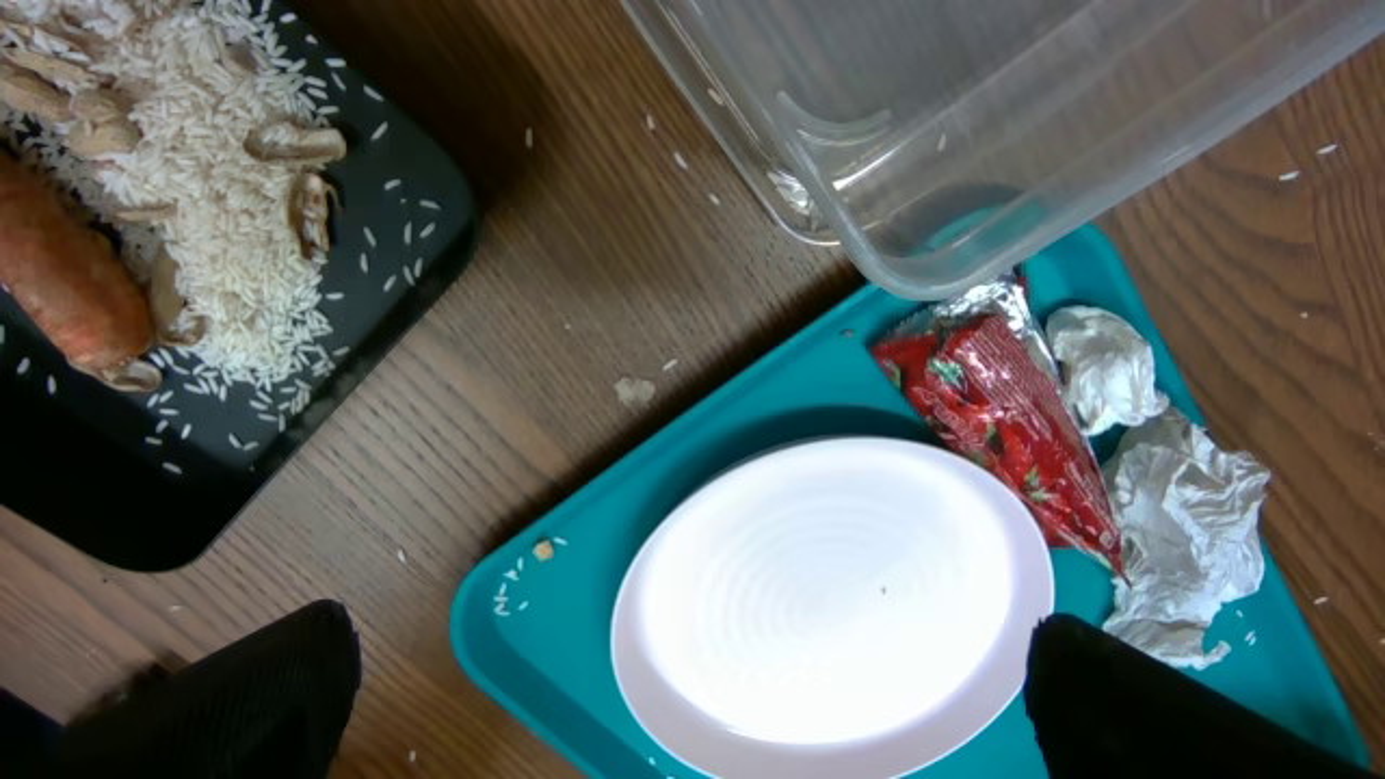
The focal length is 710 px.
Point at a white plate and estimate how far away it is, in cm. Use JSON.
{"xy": [834, 602], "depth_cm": 30.6}
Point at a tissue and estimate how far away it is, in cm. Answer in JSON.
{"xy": [1104, 353], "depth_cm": 24.8}
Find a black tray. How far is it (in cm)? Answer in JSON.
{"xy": [141, 516], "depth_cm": 25.4}
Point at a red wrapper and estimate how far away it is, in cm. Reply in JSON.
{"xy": [968, 377], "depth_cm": 24.5}
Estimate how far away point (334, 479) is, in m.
0.277
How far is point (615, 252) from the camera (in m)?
0.251
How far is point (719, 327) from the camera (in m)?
0.264
